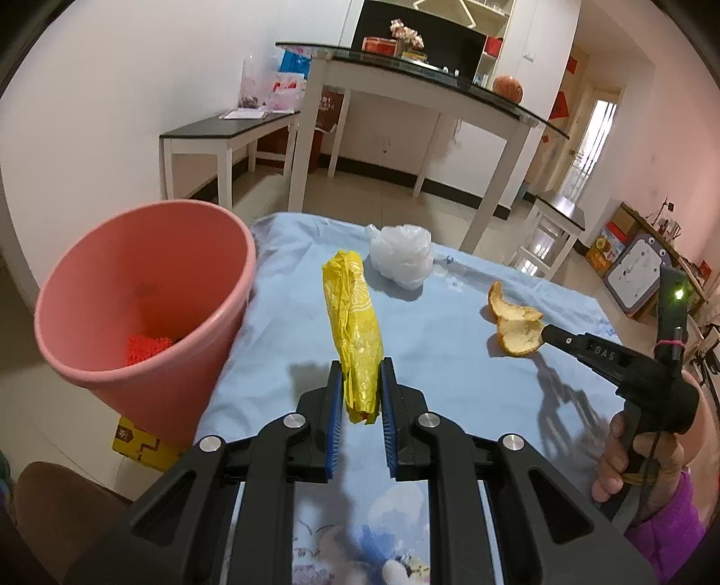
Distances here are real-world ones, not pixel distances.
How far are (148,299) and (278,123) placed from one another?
1.159 m

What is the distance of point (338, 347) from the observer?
121mm

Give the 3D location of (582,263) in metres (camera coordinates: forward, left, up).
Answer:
(1.987, -2.094, 0.313)

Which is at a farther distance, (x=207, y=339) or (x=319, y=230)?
(x=319, y=230)

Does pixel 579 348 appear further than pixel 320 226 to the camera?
No

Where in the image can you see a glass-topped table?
[428,81]

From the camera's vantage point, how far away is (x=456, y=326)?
0.255 meters

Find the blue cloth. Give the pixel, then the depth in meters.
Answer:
[450, 373], 0.214 meters

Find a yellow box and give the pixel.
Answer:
(139, 445)

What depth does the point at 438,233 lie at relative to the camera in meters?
1.504

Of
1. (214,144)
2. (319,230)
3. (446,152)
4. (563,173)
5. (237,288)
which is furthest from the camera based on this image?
(563,173)

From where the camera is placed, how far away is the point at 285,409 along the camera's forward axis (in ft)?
0.522

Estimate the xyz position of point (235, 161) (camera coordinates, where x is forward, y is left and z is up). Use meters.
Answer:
(1.396, 0.756, 0.812)

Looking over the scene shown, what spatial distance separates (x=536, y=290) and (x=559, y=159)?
11.327 feet

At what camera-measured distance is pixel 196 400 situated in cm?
18.1

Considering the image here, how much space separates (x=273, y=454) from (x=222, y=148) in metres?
0.954

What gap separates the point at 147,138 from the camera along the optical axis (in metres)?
0.612

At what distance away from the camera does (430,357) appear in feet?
0.730

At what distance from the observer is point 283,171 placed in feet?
5.420

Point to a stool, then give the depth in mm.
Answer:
(555, 221), 1116 mm

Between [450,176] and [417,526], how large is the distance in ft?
6.824

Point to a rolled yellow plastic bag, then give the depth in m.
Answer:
(353,310), 0.133 m

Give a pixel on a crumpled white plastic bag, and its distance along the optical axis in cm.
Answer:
(402, 258), 25.2 cm
